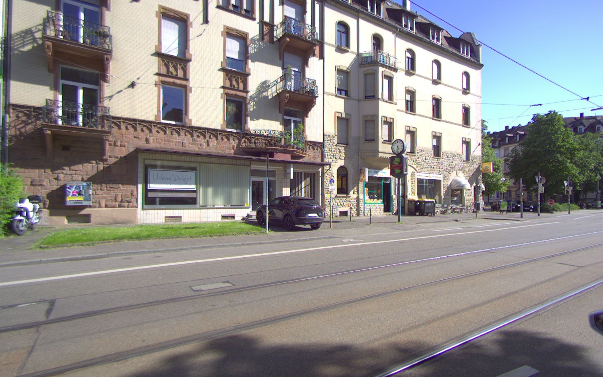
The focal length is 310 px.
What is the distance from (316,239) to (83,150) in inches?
457

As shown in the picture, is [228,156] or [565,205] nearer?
[228,156]

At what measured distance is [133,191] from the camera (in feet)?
50.3

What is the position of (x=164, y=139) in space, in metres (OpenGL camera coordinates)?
(-7.29, 2.59, -16.14)

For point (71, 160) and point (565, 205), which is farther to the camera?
point (565, 205)

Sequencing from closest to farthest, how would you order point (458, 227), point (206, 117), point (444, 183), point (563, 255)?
1. point (563, 255)
2. point (458, 227)
3. point (206, 117)
4. point (444, 183)

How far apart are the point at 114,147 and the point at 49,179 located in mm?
2879

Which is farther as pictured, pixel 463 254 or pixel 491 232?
pixel 491 232

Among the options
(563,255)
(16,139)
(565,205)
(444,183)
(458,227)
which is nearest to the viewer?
(563,255)

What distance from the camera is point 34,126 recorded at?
13.3 m

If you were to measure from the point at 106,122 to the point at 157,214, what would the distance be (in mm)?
4804

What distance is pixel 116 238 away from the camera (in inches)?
393

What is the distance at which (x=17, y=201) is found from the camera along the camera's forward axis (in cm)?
1116

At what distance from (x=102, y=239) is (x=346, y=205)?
16.2 metres

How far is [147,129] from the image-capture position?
51.6 feet

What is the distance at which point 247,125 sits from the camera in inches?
736

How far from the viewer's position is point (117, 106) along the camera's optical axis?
15.0 meters

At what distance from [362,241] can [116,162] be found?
40.4ft

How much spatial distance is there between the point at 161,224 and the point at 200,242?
11.0ft

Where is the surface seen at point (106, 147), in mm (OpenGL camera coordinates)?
(-9415, 1975, -14735)

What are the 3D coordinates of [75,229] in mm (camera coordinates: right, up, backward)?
(-8127, -1316, -10988)

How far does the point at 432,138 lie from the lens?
29.1 meters

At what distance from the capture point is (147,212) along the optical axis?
15.7 m
